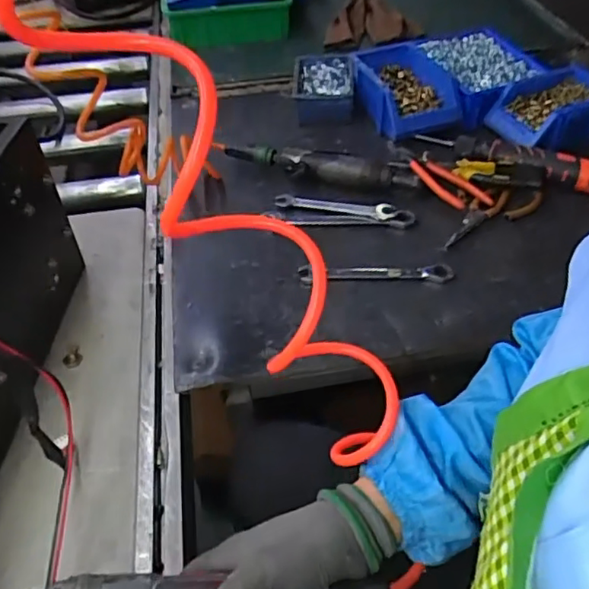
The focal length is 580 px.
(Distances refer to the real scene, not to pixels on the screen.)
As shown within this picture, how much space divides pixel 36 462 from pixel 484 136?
68.0cm

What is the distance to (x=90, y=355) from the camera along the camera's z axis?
0.624 m

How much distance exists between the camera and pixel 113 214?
0.799 m

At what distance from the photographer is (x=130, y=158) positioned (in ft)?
2.609

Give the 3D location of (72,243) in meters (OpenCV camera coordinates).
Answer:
(-0.262, -0.060, 0.686)

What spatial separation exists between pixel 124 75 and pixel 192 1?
24.7 centimetres

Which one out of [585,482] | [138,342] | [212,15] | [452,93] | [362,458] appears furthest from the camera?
[212,15]

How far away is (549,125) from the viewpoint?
78.5 centimetres

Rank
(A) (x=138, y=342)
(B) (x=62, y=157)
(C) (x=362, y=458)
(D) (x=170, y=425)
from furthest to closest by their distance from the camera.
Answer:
(B) (x=62, y=157), (A) (x=138, y=342), (D) (x=170, y=425), (C) (x=362, y=458)

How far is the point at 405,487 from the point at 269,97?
2.575 feet

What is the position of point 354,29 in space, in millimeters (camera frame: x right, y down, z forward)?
(119, -520, 1141)

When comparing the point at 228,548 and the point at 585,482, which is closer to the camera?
the point at 585,482

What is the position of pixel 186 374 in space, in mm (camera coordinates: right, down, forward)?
(-108, 80, 582)

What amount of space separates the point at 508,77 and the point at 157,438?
2.385 feet

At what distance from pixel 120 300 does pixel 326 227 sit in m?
0.271

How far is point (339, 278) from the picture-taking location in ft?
2.210

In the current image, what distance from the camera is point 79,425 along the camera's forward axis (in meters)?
0.551

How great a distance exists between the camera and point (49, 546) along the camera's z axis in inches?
18.39

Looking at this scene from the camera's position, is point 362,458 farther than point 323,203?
No

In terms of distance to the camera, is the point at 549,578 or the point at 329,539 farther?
the point at 329,539

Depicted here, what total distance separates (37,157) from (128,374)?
0.804ft

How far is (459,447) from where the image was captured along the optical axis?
0.398 m

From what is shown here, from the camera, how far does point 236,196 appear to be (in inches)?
31.90
